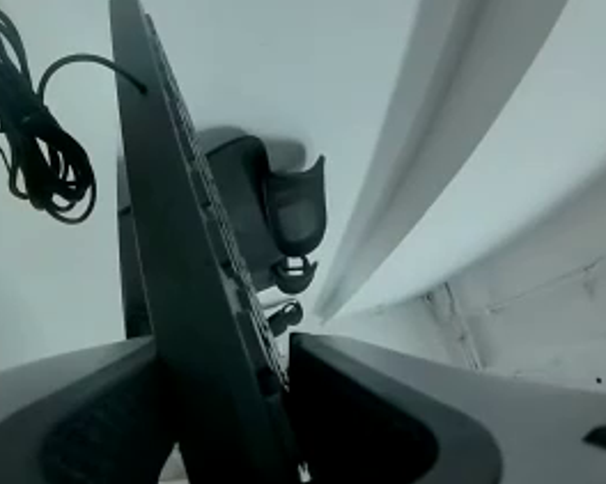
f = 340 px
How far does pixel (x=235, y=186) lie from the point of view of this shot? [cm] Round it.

I'd say 82 cm.

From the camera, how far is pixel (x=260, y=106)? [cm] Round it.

Estimated at 67 cm.

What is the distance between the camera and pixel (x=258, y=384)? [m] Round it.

I'd say 0.10 m.

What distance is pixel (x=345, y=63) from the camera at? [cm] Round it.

Looks like 61 cm.

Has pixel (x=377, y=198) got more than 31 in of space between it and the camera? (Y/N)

Y

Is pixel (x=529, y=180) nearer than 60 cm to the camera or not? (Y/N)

N

